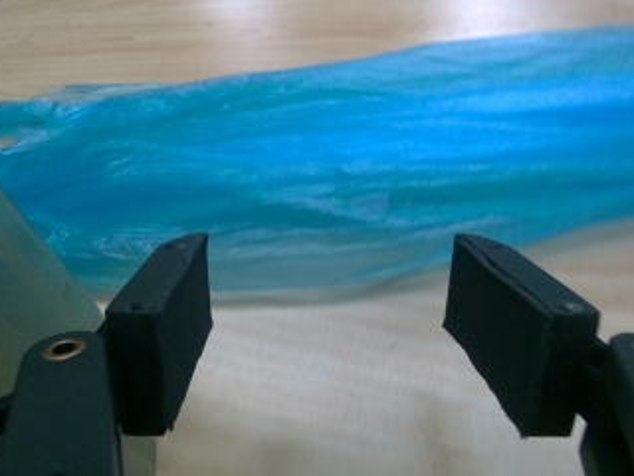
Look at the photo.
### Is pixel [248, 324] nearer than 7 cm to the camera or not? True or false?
false

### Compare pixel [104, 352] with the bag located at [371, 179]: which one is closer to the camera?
Pixel [104, 352] is closer to the camera.

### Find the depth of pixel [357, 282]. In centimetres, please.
Roughly 16.4 cm.

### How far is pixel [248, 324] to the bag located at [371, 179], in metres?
They're about 0.084 m apart.

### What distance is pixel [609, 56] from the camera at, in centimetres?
23.0 cm from the camera.

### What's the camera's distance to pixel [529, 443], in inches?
4.9 in, roughly.

